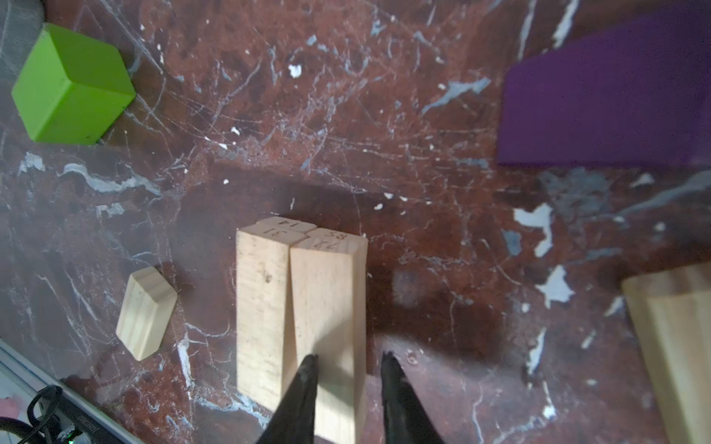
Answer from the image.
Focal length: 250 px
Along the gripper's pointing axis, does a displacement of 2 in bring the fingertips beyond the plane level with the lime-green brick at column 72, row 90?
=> No
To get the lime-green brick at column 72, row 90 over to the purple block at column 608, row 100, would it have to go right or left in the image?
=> Right
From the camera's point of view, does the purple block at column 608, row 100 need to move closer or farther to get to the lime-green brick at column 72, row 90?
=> Farther
